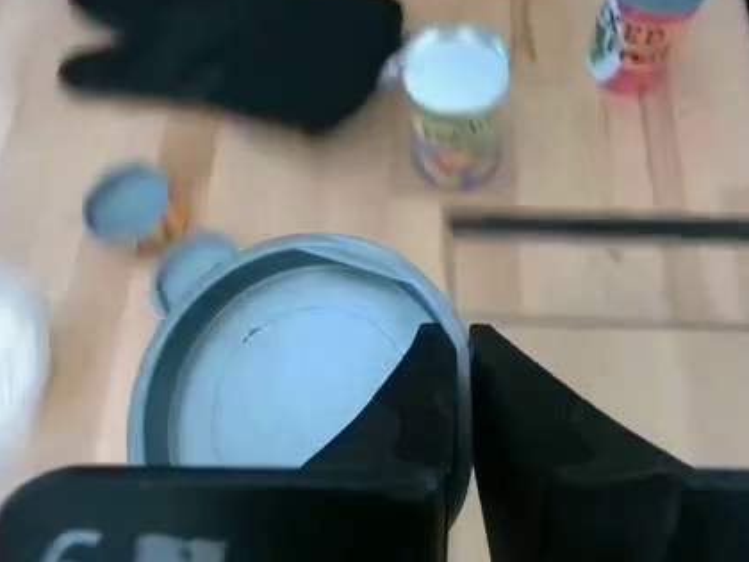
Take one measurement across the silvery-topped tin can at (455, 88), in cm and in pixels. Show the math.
Actual size: about 10.9 cm
Opposite edges: (455, 25), (455, 188)
Size in pixels = 188 - 25 = 163 px
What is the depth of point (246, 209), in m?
0.435
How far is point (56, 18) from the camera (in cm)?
52.7
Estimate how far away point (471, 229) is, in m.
0.220
